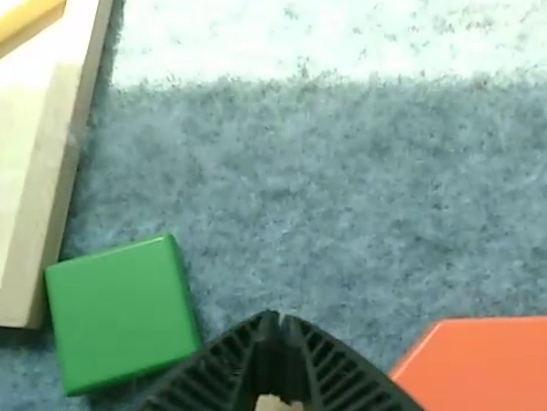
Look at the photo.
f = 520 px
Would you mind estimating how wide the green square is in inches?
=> Roughly 1.4 in.
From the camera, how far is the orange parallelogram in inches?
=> I'd estimate 5.2 in.
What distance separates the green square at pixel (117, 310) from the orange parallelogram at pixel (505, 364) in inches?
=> It comes to 4.0 in.
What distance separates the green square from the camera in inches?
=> I'd say 5.4 in.
